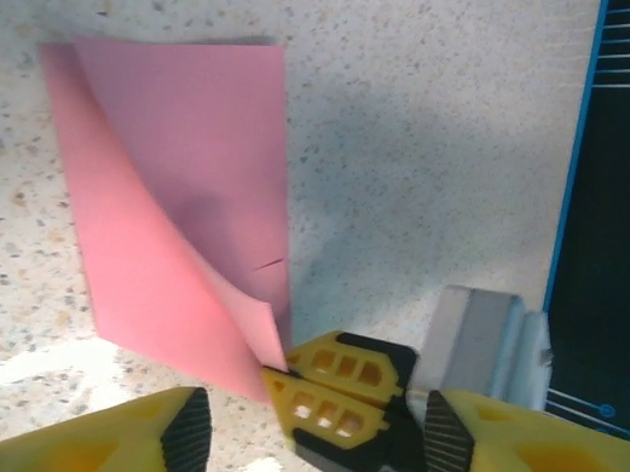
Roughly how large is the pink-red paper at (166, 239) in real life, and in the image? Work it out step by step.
True span ≈ 12.2 cm
Opposite edges: (162, 45), (169, 365)
Span in the image = √((169 − 162)² + (365 − 45)²) = 320 px
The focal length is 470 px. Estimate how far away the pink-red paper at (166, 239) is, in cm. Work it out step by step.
Distance from the camera = focal length × true span / span in the image = 470 × 12.2 / 320 = 17.9 cm
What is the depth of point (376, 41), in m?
0.252
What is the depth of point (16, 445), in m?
0.066
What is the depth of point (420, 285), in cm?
34.4
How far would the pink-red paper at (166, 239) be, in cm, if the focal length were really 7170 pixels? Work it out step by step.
Distance from the camera = focal length × true span / span in the image = 7170 × 12.2 / 320 = 273.4 cm
